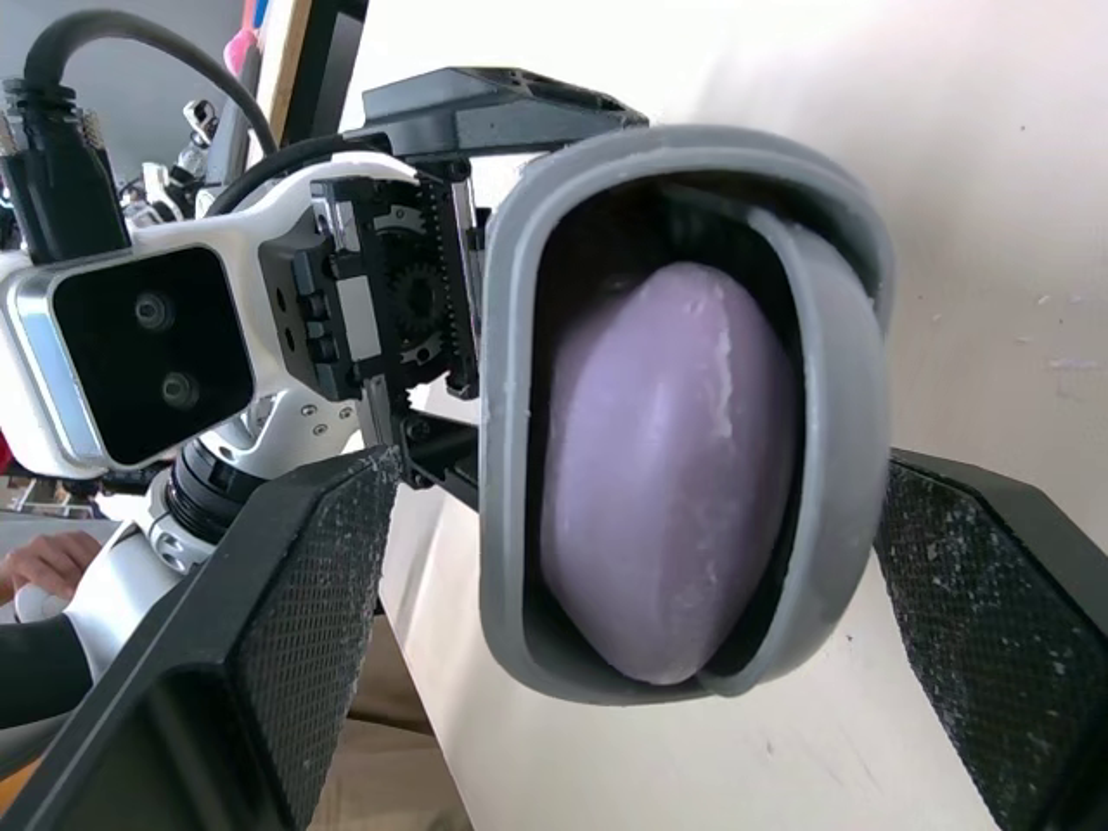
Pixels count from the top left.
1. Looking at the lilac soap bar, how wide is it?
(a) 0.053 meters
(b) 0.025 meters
b
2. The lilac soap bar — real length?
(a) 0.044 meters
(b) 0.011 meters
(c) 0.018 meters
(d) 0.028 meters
a
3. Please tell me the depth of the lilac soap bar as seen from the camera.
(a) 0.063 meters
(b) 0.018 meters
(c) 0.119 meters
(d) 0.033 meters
a
